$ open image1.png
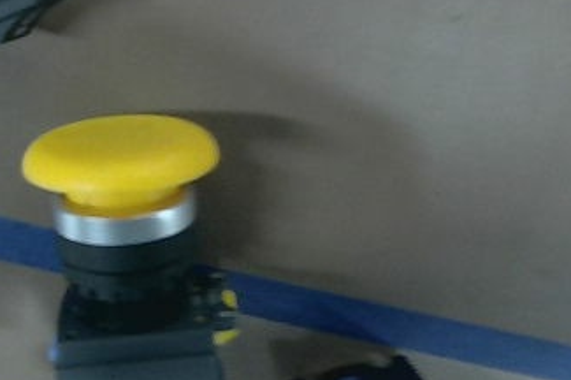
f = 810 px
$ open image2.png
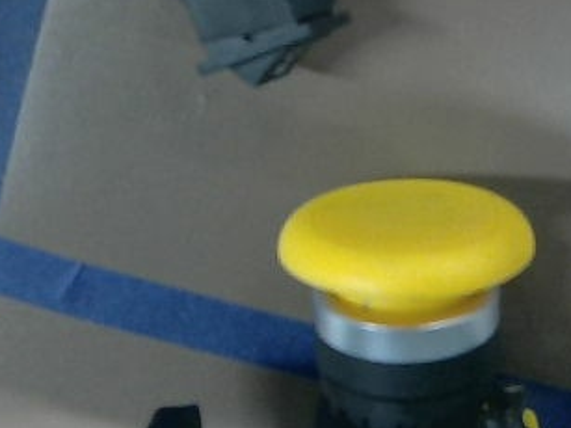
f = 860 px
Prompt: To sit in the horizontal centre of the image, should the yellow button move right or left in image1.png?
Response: right

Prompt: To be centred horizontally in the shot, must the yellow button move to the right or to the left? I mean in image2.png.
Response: left

